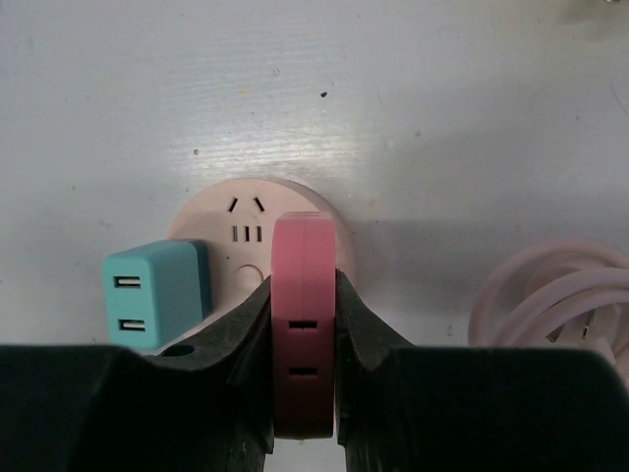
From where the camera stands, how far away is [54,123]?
238 mm

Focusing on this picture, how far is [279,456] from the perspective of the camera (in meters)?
0.231

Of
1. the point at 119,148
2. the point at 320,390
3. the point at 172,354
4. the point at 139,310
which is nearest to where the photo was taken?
the point at 172,354

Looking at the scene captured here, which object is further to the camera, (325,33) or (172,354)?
(325,33)

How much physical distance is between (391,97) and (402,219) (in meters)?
0.062

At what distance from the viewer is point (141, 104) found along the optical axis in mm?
224

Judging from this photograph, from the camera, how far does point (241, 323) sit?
9.6 centimetres

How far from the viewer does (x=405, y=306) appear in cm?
20.5

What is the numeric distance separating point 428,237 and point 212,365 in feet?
0.508

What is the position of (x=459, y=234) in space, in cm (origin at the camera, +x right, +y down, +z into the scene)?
(7.0, 0.0, 19.6)

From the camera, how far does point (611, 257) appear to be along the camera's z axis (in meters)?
0.182

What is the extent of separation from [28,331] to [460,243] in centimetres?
28.4

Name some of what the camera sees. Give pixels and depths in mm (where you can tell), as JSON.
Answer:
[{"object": "flat pink plug", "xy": [304, 324], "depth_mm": 100}, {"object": "teal adapter", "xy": [152, 292], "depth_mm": 153}, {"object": "coiled pale pink cable", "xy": [560, 305]}, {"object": "round pink socket", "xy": [251, 221], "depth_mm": 188}]

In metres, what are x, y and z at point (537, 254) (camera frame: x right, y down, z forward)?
(0.106, 0.010, 0.189)

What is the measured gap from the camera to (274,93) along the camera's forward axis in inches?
8.16

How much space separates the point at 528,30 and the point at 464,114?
0.152 ft

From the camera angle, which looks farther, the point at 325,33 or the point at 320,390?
the point at 325,33

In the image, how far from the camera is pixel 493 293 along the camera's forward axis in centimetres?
19.5
